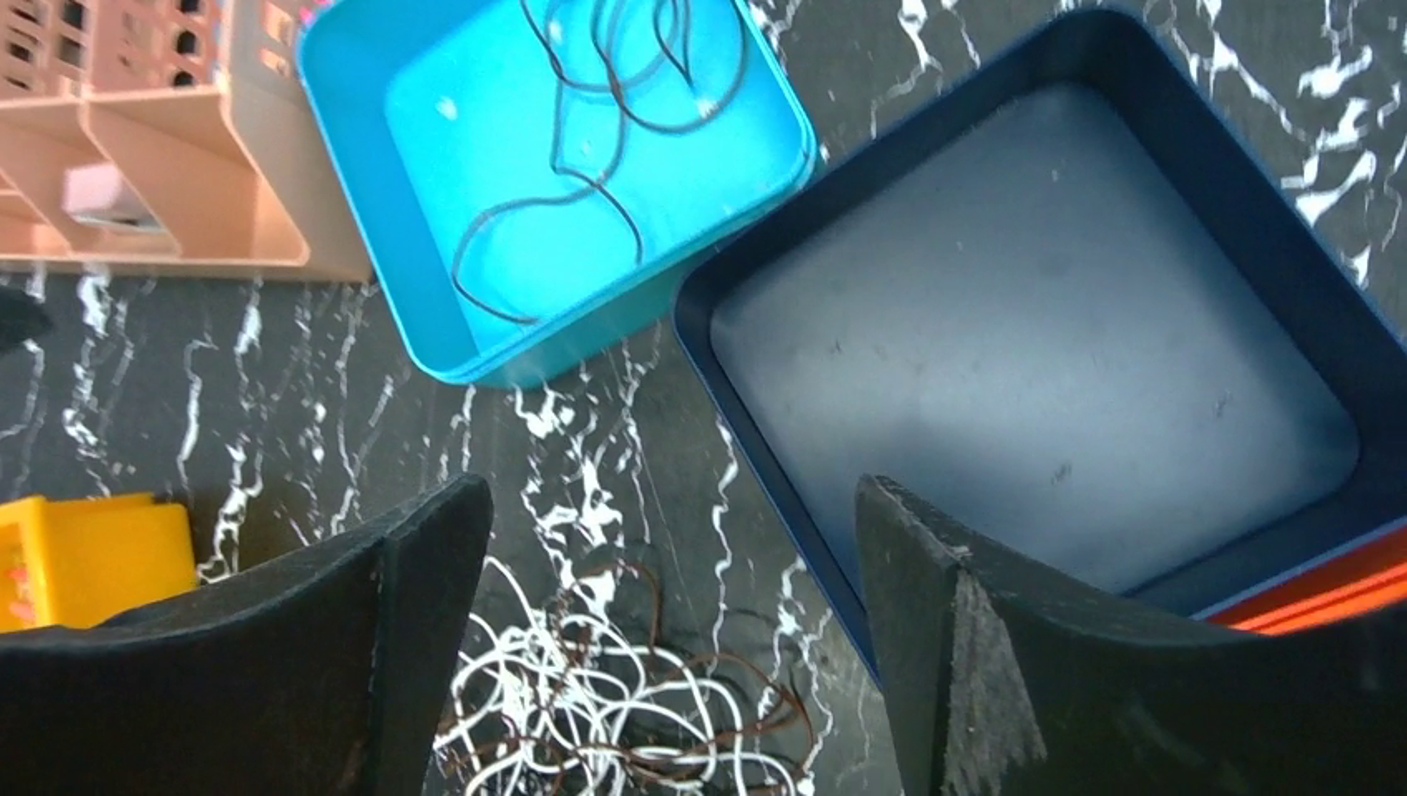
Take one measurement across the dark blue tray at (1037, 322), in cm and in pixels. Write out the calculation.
Physical size ≈ 18.7 cm
Edge pixels: (896, 130), (1201, 609)
Size in the image = √((1201 - 896)² + (609 - 130)²) = 568 px
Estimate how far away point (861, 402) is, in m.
0.298
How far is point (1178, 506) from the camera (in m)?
0.263
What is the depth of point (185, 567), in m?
0.397
